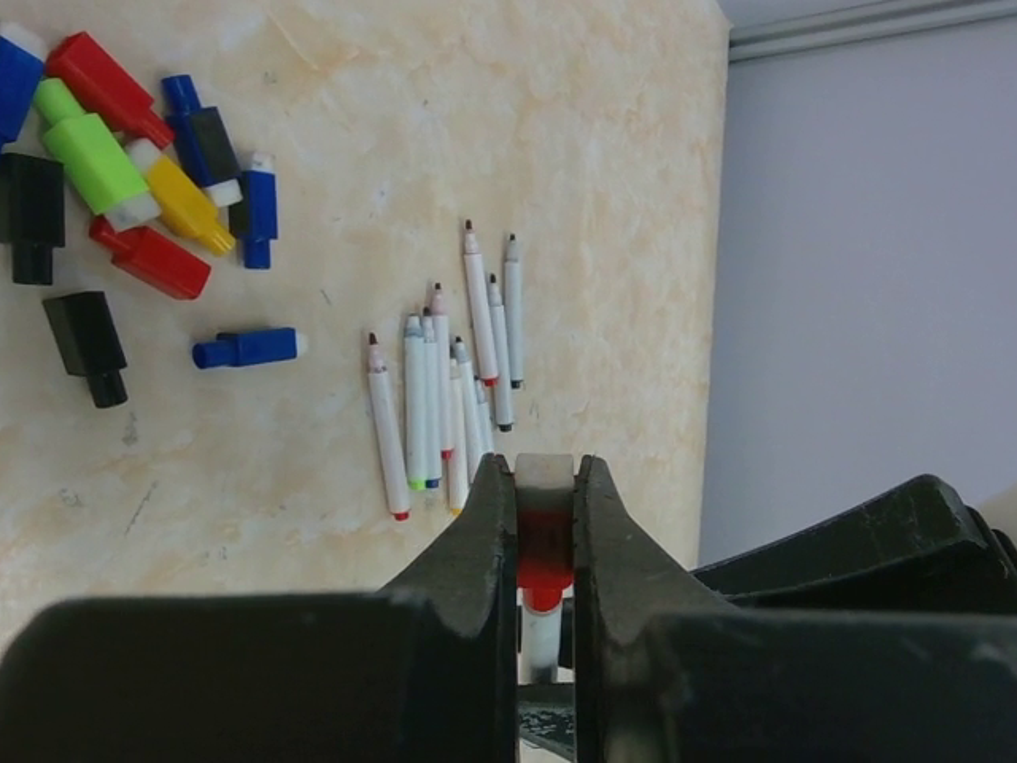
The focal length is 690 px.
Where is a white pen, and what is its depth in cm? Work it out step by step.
Pixel: (382, 388)
Endpoints: (372, 333), (402, 519)
Size in the image = sqrt((402 - 372)^2 + (519 - 333)^2) = 188 px
True size ≈ 8.9 cm
Distance from the camera = focal length * true size / size in the image = 690 * 8.9 / 188 = 32.7 cm
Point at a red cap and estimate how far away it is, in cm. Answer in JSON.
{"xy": [81, 64], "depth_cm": 18.5}
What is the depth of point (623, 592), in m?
0.076
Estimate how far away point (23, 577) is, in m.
0.191
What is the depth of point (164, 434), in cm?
22.4
